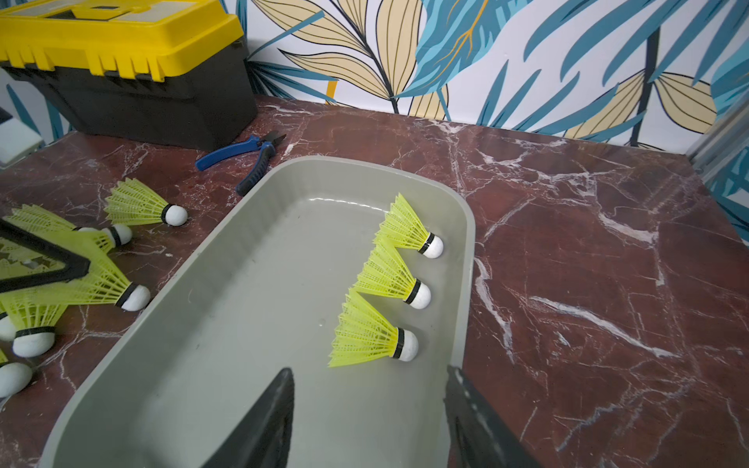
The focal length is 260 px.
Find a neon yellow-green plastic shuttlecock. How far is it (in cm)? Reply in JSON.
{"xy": [368, 340], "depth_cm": 23.0}
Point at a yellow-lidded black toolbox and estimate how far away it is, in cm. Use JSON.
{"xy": [139, 69], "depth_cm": 34.9}
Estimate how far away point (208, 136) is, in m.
0.439
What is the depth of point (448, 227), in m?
0.316
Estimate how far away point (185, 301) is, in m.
0.253
